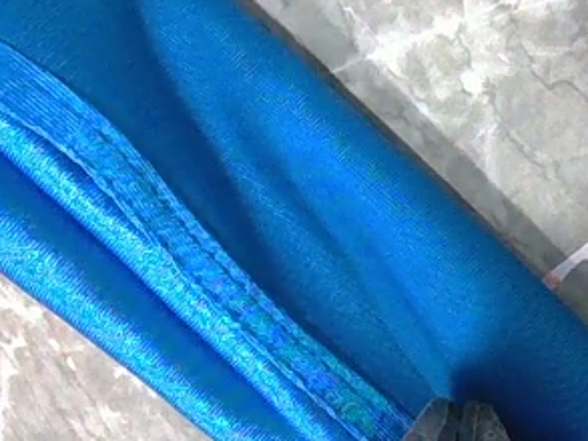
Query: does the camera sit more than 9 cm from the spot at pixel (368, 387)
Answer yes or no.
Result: Yes
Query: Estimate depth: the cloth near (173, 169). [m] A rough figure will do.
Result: 0.16 m
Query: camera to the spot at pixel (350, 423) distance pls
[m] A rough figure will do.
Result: 0.15 m
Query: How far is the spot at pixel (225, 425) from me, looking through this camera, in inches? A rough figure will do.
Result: 7 in
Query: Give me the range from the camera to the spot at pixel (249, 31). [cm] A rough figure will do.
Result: 17 cm
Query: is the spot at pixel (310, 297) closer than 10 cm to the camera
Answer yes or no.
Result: No
